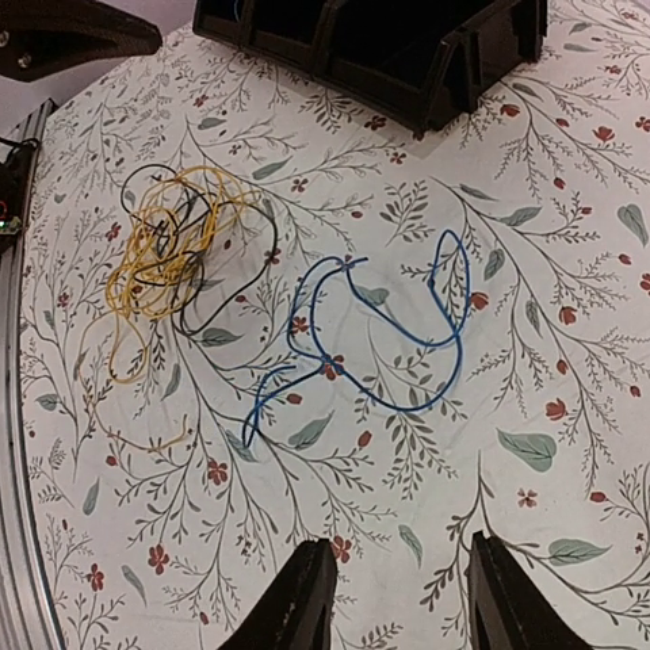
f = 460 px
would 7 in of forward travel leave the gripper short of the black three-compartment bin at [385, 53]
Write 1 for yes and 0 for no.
1
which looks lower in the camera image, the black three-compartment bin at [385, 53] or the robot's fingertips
the robot's fingertips
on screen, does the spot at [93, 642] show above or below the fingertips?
below
